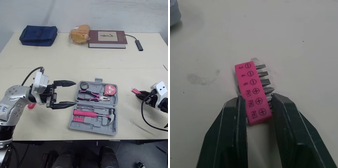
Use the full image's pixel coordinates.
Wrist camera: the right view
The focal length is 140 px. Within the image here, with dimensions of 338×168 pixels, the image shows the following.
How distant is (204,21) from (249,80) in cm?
9.7

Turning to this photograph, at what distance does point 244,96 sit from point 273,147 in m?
0.038

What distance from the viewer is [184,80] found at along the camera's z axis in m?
0.109

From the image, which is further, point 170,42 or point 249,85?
point 170,42

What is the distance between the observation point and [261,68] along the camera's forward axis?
118 millimetres

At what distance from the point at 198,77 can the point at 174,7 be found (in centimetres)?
6.9

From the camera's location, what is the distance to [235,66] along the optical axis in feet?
0.343

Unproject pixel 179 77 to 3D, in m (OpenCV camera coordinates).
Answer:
(-0.062, -0.006, 0.110)

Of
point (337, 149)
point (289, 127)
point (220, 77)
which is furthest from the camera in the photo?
point (220, 77)

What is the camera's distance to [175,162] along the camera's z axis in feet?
0.257

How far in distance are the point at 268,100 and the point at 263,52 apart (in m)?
0.050

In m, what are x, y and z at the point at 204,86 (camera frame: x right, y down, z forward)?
(-0.039, 0.002, 0.107)

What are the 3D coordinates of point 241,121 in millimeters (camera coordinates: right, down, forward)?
(-6, 19, 68)

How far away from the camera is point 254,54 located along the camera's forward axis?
126 mm

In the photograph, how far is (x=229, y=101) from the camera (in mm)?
85

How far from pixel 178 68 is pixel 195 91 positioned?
0.030m

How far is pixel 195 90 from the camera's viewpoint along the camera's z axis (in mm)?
105

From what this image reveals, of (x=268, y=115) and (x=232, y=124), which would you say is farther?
(x=268, y=115)

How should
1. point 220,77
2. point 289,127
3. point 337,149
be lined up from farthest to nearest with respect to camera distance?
point 220,77 > point 337,149 > point 289,127

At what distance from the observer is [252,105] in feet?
0.303

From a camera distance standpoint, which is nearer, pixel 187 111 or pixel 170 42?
pixel 187 111

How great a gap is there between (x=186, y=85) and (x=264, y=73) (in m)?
0.063

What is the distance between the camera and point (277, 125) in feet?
0.267
